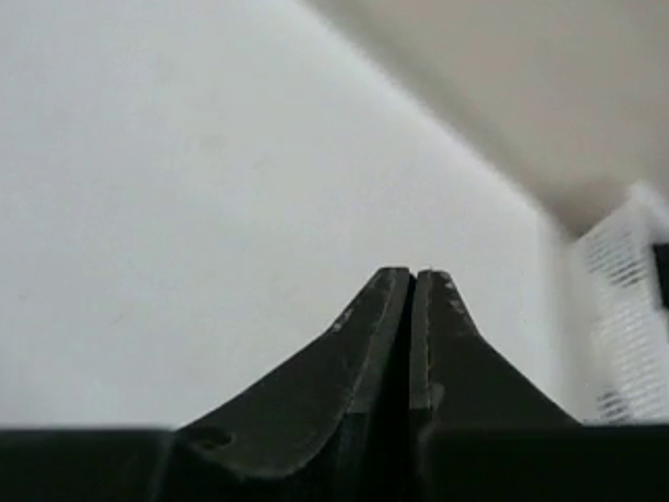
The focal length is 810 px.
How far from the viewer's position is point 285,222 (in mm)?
602

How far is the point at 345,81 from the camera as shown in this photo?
28.54 inches

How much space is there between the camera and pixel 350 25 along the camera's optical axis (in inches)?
29.98

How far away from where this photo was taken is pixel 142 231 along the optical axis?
1.661ft

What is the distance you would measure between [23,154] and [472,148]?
51.4 cm

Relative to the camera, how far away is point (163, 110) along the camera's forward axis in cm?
55.1

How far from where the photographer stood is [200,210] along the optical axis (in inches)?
21.52

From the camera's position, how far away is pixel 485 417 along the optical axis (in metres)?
0.080

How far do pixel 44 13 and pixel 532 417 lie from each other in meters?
0.497

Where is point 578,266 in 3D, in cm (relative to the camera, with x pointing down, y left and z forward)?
(1.9, -29.0, 93.9)

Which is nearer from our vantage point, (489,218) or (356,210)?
(356,210)

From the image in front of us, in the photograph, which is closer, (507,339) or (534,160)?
(507,339)

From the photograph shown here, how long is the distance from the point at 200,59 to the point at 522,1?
1.043ft

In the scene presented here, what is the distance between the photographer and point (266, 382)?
0.307 ft

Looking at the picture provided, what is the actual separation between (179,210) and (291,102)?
16.8 centimetres

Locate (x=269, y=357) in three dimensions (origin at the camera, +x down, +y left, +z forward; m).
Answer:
(0.069, 0.041, 0.546)

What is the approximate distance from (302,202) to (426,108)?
25.2 centimetres

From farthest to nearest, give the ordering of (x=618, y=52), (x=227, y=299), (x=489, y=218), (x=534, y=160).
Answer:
(x=534, y=160) > (x=489, y=218) > (x=618, y=52) > (x=227, y=299)

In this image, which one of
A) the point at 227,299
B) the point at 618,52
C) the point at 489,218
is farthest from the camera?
the point at 489,218

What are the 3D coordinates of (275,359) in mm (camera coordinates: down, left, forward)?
(71, 37, 548)

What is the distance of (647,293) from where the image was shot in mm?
844

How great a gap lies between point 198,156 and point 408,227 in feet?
0.738
